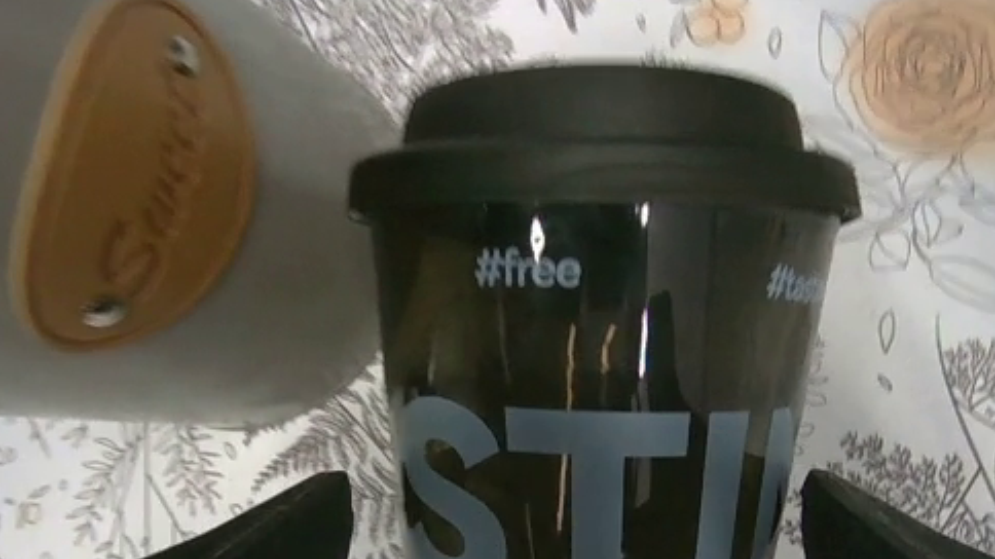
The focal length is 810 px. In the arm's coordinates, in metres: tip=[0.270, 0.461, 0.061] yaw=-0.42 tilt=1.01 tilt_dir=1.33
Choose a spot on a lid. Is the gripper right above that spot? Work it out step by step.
Lid: pixel (549, 132)
Where the gripper would land: (573, 492)
Offset right in the picture ≈ 0.010 m (measured parallel to the ground, though from here the point appears left of the landing spot)
Offset up in the picture ≈ 0.049 m
Picture right, in the arm's axes = (cos(yaw), sin(yaw)) = (cos(-0.42), sin(-0.42)) = (0.913, -0.408)
Picture up, in the arm's axes = (-sin(yaw), cos(yaw)) = (0.408, 0.913)
Move = offset right * picture right + offset up * picture up = 0.010 * (0.913, -0.408) + 0.049 * (0.408, 0.913) = (0.029, 0.041) m
Target = tip + move = (0.270, 0.461) + (0.029, 0.041) = (0.299, 0.502) m
Length of the move = sqrt(0.029^2 + 0.041^2) = 0.050 m
Lined up (within 0.02 m)? 0.050 >= 0.02, so no
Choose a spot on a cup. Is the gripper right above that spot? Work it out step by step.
Cup: pixel (605, 237)
Where the gripper would land: (573, 492)
Offset right in the picture ≈ 0.018 m
Offset up in the picture ≈ 0.032 m
Picture right, in the arm's axes = (cos(yaw), sin(yaw)) = (cos(-0.42), sin(-0.42)) = (0.913, -0.408)
Picture up, in the arm's axes = (-sin(yaw), cos(yaw)) = (0.408, 0.913)
Move = offset right * picture right + offset up * picture up = 0.018 * (0.913, -0.408) + 0.032 * (0.408, 0.913) = (0.029, 0.022) m
Target = tip + move = (0.270, 0.461) + (0.029, 0.022) = (0.299, 0.483) m
Length of the move = sqrt(0.029^2 + 0.022^2) = 0.036 m
Lined up (within 0.02 m)? 0.036 >= 0.02, so no
